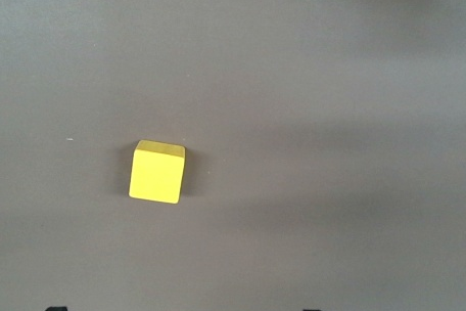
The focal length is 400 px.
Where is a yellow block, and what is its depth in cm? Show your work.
Location: (158, 172)
Endpoints: (130, 167), (183, 175)
Apparent size = sqrt((183 - 130)**2 + (175 - 167)**2) = 54 px
Actual size ~ 5.1 cm
Distance = focal length * actual size / apparent size = 400 * 5.1 / 54 = 37.8 cm
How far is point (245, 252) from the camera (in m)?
0.471
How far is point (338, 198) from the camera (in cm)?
45.9
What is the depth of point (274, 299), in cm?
49.4
